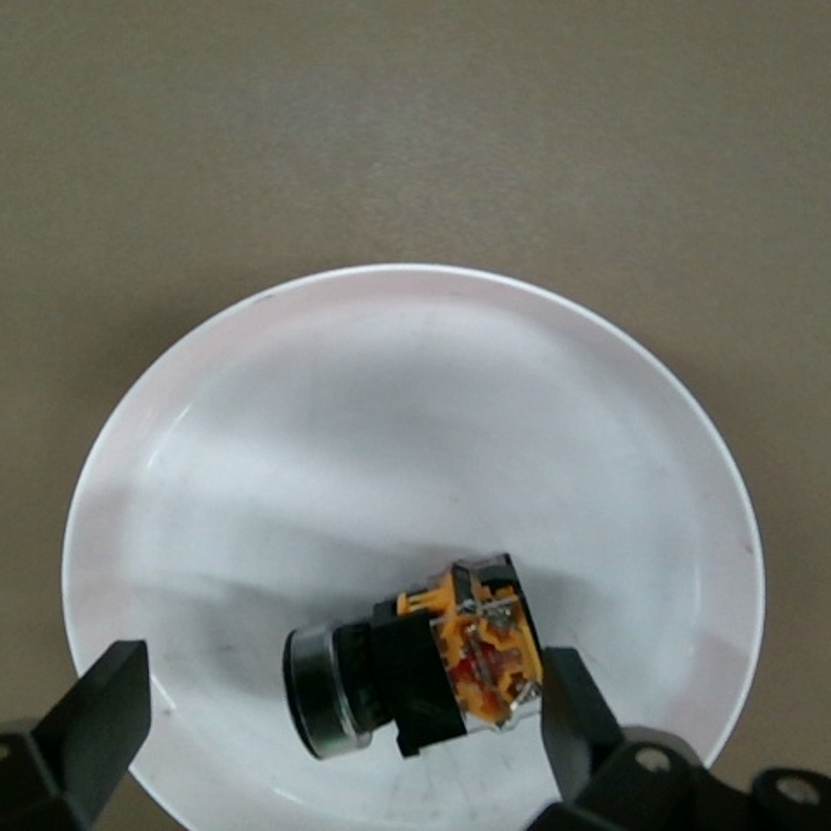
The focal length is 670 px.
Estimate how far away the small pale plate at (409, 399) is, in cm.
17.1
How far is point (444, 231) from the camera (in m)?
0.174
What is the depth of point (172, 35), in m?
0.168
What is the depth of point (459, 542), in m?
0.190
